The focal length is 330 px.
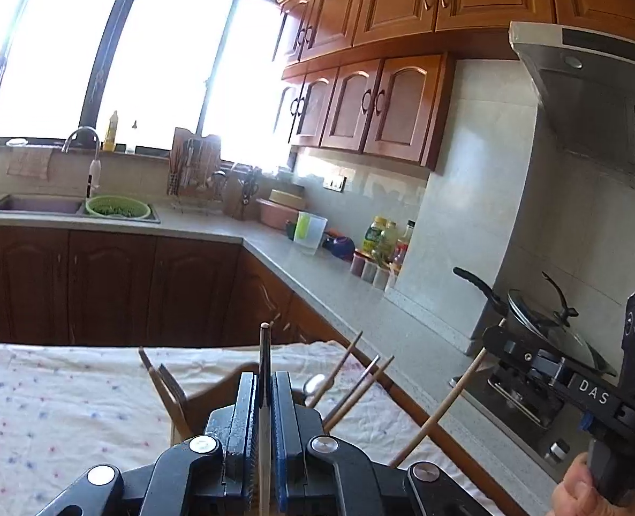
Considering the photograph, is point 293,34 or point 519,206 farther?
point 293,34

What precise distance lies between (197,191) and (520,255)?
1402 mm

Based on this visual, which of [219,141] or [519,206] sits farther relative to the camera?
[219,141]

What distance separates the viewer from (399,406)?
0.602 metres

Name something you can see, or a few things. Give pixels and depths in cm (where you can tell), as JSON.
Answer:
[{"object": "slim silver chopstick", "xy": [264, 352]}, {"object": "cloth-covered table", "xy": [25, 427], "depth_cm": 25.3}, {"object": "spoon", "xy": [316, 384], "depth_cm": 34.4}]

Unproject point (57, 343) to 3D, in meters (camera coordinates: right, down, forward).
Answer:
(-1.069, 0.334, 1.028)

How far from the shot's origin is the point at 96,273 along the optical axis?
3.491 ft

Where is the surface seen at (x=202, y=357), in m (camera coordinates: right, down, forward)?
(-0.206, 0.180, 0.554)

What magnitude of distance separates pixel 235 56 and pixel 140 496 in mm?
2193

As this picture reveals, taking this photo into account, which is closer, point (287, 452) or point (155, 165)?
point (287, 452)

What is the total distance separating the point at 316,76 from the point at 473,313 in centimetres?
130.8

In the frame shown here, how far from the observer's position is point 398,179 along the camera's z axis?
1.436 metres

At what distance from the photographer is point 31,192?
117.8 centimetres

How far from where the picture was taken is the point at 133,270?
1.149 meters

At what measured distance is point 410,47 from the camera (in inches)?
37.76

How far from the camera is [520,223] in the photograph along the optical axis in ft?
2.532

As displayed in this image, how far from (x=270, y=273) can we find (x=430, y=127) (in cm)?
73.3

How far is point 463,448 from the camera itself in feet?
1.576
